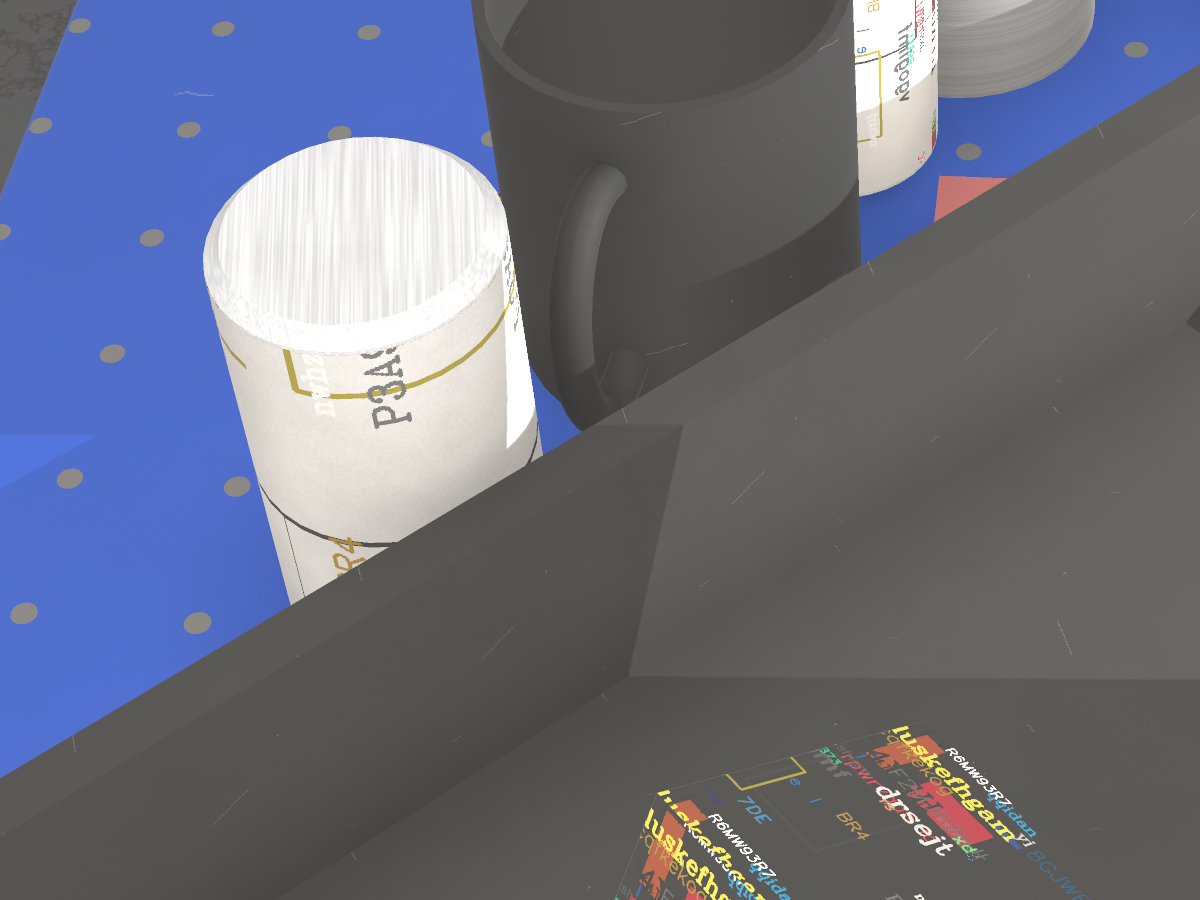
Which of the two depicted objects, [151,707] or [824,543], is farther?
[824,543]

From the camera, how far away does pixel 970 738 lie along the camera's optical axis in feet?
2.212

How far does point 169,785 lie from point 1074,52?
1.182 feet

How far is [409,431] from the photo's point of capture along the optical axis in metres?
0.633

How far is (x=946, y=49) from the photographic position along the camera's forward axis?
0.812 metres

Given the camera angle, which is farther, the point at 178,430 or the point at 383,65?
the point at 383,65

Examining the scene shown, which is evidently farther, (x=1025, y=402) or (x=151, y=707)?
(x=1025, y=402)

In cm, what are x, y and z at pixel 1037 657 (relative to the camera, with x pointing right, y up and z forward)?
(10.2, -4.8, 68.8)

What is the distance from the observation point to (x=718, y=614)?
2.306 feet

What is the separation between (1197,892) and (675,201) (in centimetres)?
19.5

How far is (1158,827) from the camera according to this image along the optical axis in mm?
654

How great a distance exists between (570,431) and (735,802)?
0.208 meters

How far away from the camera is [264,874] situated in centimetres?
65.3

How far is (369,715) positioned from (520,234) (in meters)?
0.141

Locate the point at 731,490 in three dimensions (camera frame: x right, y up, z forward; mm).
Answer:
(30, -9, 676)

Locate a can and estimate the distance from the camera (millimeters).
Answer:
(370, 345), 613 millimeters

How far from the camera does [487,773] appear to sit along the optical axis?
680 millimetres

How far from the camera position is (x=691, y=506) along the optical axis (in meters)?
0.670
